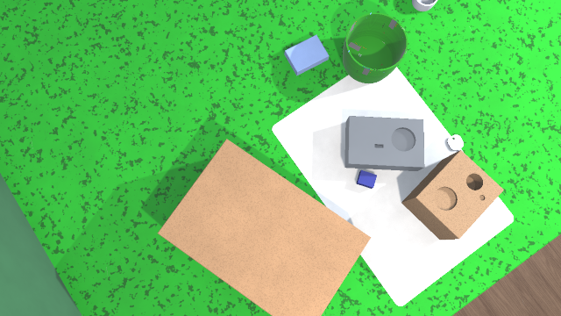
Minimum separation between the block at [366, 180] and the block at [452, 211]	0.05 meters
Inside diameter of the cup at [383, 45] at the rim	0.09 meters
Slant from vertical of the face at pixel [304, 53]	90 deg
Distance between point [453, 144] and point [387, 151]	0.12 meters
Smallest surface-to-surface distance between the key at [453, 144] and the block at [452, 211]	0.02 meters
